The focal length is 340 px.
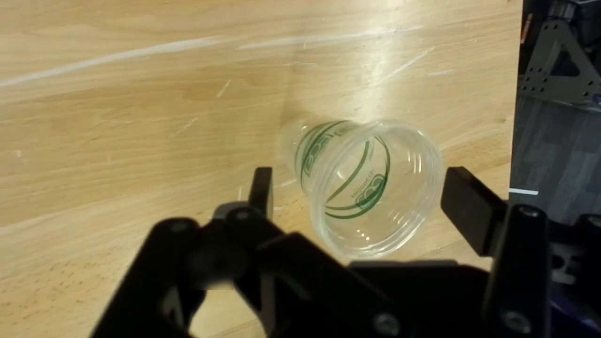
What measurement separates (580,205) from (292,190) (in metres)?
2.27

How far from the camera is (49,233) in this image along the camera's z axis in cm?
27.9

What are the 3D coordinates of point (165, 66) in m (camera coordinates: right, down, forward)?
(-0.112, -0.086, 0.283)

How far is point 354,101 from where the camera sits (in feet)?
1.13

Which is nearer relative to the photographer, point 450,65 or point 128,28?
point 128,28

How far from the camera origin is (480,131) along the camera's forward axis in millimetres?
408

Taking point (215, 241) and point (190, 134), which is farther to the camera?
point (190, 134)

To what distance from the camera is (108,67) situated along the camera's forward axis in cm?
27.0

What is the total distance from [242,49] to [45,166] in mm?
183

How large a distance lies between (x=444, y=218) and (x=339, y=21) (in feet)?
0.82

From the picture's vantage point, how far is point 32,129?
0.26 m

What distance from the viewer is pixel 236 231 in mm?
108

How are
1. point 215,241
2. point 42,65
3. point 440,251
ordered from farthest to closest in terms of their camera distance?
point 440,251, point 42,65, point 215,241

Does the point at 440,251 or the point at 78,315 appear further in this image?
the point at 440,251

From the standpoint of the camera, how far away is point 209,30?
287 millimetres

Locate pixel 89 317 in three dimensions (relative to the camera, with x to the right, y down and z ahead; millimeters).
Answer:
(-187, 130, 305)

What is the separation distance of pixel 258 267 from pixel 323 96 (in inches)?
10.27

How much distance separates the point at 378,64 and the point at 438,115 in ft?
0.31

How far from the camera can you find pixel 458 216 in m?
0.15

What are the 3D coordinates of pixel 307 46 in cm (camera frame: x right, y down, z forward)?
(0.6, -11.4, 31.8)

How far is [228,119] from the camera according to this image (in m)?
0.31

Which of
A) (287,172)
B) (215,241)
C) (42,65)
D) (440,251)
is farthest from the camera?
(440,251)

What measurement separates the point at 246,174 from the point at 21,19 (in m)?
0.20
